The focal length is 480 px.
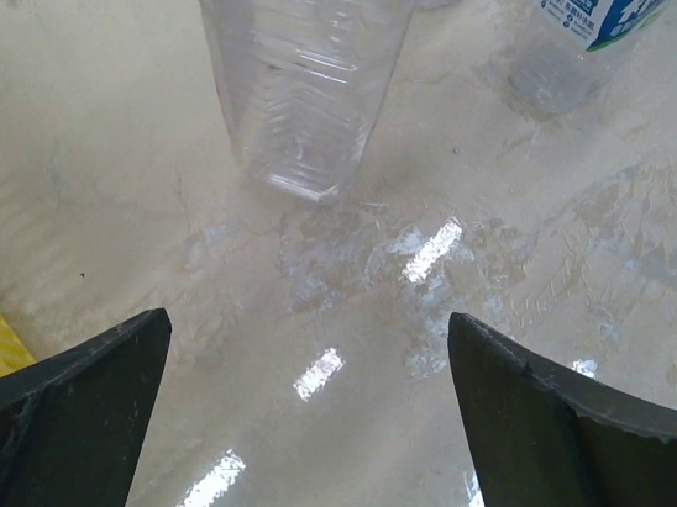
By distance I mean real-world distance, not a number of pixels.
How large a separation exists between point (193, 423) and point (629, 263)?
11.67 inches

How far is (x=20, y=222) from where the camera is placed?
33.7cm

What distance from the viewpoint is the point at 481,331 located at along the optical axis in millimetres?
125

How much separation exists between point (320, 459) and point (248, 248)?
14.1cm

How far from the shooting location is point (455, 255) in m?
0.322

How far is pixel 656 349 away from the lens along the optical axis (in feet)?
0.976

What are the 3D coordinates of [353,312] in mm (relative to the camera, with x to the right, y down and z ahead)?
(10, 38, 310)

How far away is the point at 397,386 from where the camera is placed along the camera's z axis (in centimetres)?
29.3

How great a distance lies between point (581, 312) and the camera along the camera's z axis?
30.7 cm

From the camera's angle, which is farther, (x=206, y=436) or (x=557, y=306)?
(x=557, y=306)

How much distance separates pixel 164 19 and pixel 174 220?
7.70 inches

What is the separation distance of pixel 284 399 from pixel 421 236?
5.45 inches

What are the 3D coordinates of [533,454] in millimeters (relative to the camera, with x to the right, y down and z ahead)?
(36, 37, 89)

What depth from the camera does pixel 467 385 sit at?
0.433 feet

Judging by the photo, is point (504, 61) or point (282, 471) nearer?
point (282, 471)

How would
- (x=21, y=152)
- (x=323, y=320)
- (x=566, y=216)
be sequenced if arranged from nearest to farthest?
(x=323, y=320) → (x=566, y=216) → (x=21, y=152)

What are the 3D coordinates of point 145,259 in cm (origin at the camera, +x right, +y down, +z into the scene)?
(-13.2, 0.4, 32.5)

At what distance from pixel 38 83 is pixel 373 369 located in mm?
350

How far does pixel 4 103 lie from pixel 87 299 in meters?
0.192

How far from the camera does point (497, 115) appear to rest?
36.3 cm

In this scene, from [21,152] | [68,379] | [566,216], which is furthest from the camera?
[21,152]

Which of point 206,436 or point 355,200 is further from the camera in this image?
point 355,200

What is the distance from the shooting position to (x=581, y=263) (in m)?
0.319
